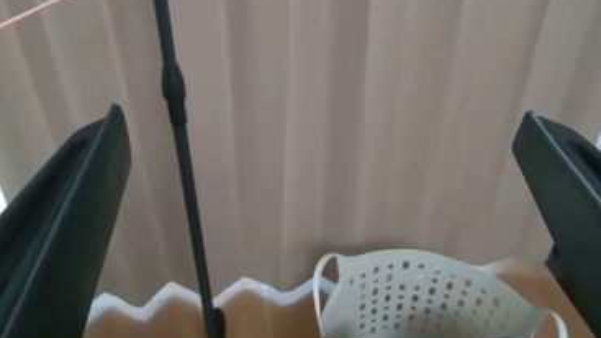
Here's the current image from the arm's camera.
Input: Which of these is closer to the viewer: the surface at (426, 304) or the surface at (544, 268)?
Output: the surface at (426, 304)
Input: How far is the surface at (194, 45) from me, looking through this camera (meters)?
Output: roughly 0.98 m
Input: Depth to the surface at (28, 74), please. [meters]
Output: roughly 0.95 m
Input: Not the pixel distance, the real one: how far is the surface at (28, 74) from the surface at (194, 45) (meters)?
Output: roughly 0.31 m
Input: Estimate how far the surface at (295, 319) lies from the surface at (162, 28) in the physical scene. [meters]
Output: roughly 0.89 m
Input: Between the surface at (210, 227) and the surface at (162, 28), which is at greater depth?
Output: the surface at (210, 227)
